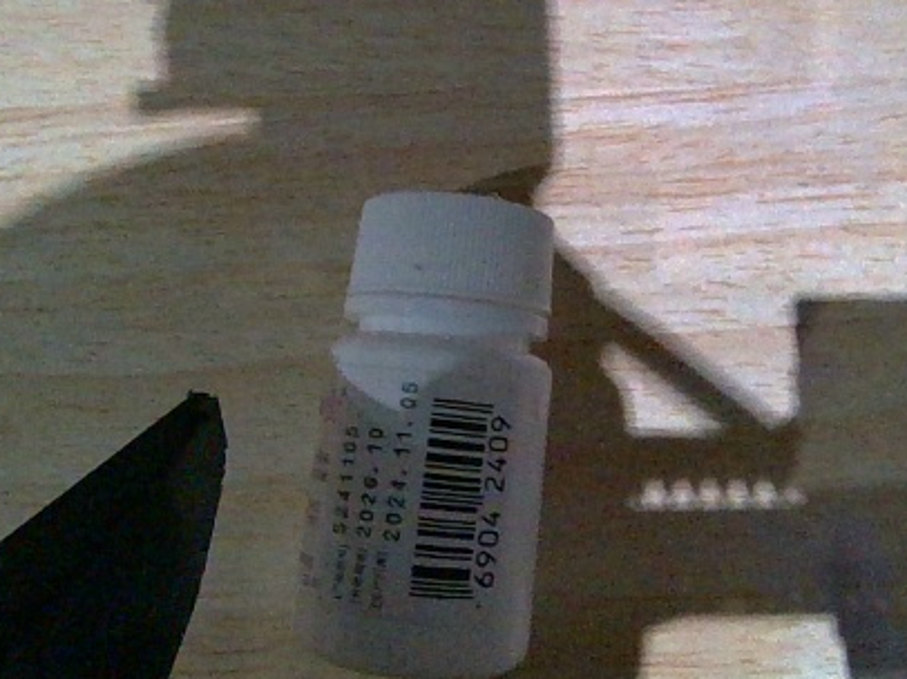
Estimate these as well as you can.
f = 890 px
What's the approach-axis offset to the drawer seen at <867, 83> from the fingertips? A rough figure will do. About 2 inches, forward only.
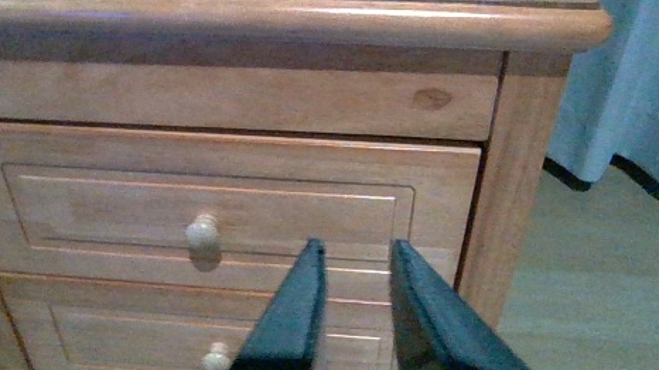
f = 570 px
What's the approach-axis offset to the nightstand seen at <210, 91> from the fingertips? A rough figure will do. About 10 inches, forward only.
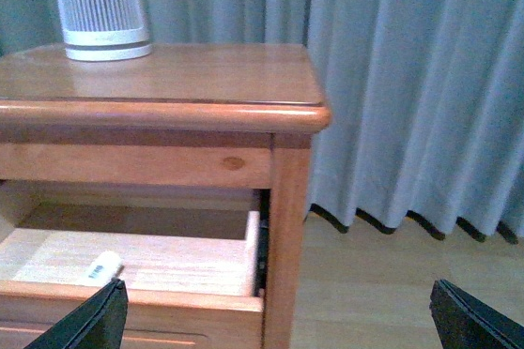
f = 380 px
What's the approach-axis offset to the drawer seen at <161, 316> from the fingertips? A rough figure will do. About 6 inches, forward only.
